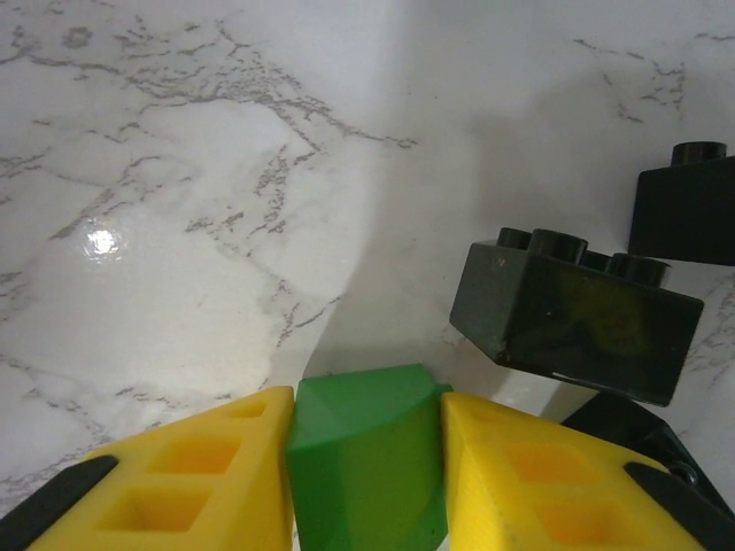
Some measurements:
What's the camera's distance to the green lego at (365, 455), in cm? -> It's 7.9 centimetres away.
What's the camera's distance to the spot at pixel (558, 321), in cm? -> It's 7.2 centimetres away.
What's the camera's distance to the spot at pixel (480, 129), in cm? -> It's 9.8 centimetres away.
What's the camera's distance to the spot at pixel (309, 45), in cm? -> It's 9.4 centimetres away.
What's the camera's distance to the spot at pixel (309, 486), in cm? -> It's 7.7 centimetres away.
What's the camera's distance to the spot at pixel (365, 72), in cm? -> It's 9.5 centimetres away.
